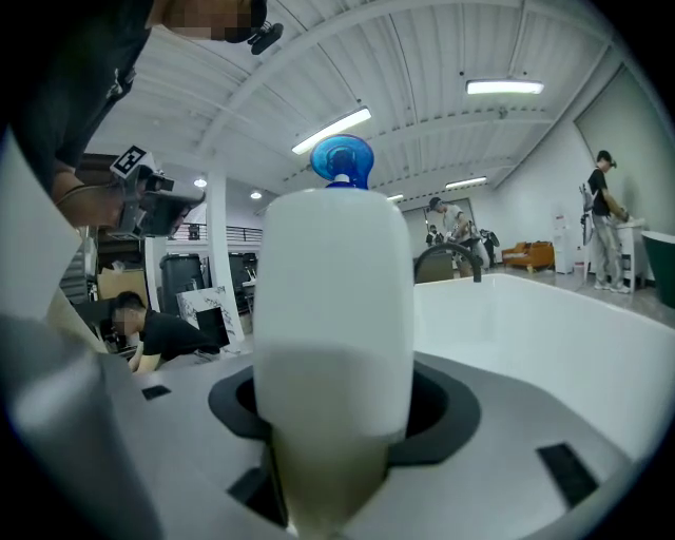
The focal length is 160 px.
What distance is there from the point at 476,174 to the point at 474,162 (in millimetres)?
483

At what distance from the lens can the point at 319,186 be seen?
142.69 inches

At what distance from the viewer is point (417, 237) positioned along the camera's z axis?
5.452 m

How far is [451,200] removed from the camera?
454.0cm

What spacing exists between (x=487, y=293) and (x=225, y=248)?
2.838 metres

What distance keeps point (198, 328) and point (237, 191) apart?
24.793 ft

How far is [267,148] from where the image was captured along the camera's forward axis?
204.2 centimetres

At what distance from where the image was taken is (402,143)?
7.871 ft

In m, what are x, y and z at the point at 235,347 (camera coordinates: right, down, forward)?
(-1.141, 0.844, 1.456)

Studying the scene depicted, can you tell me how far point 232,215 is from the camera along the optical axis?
716.1cm

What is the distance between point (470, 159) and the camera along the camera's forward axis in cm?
273.5

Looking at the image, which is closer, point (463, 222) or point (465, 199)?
point (463, 222)

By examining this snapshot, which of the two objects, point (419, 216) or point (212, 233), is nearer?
point (212, 233)

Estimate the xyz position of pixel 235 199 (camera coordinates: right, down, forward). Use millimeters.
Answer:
(-5314, -3581, 6859)

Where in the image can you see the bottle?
[334, 307]

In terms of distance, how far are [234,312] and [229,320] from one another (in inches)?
20.27

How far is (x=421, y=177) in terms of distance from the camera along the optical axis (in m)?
3.710

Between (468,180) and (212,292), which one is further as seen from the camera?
(468,180)

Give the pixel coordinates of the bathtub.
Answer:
(548, 317)
